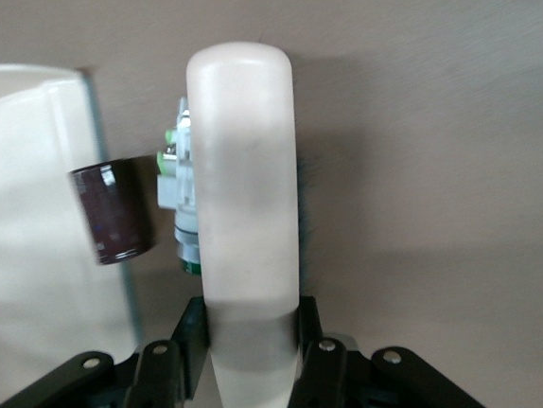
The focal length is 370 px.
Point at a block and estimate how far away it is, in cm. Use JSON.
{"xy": [113, 211], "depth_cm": 17.8}
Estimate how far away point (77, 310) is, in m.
0.22
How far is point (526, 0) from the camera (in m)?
0.14
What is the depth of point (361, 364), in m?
0.11
